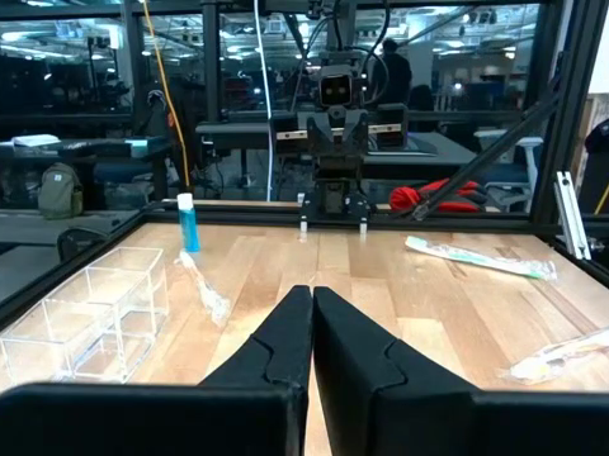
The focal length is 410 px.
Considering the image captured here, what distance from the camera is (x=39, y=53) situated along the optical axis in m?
3.26

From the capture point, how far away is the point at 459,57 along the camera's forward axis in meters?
2.30

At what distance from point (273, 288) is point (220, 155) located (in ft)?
2.67

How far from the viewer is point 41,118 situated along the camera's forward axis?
337.0 cm

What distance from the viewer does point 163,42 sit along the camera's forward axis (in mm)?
3342

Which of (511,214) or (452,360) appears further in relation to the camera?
(511,214)

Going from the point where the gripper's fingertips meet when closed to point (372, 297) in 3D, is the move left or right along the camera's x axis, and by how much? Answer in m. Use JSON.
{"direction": "right", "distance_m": 0.082}

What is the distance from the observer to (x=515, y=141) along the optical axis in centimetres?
70.1

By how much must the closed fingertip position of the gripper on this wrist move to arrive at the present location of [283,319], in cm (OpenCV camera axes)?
(-0.5, -0.2, -2.8)

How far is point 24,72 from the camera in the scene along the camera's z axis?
3.29m

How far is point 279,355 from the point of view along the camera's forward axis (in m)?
0.07

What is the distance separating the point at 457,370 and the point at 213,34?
1.10 meters

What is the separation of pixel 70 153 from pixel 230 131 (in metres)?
1.26

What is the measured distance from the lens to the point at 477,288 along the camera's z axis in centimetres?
54.9

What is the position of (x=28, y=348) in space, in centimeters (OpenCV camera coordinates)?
(-27.8, 12.2, 38.8)

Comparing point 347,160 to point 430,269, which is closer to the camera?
point 430,269

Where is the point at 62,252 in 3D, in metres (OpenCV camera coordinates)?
(-0.388, 0.040, 0.626)

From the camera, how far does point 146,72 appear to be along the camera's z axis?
133.36 inches

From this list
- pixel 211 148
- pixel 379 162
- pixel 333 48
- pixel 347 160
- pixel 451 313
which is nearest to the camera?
pixel 451 313

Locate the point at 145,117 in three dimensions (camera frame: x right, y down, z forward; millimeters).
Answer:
(-1262, -879, 3157)

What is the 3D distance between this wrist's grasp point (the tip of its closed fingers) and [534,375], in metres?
0.35

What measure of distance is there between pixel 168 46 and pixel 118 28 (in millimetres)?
429

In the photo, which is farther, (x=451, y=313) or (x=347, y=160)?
(x=347, y=160)

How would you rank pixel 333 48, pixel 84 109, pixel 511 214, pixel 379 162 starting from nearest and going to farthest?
pixel 333 48 → pixel 511 214 → pixel 379 162 → pixel 84 109

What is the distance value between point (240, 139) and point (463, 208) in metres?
0.63

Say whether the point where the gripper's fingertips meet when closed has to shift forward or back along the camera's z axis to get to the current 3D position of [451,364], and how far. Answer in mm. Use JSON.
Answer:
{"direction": "forward", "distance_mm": 285}

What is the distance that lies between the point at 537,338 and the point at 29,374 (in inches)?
19.67
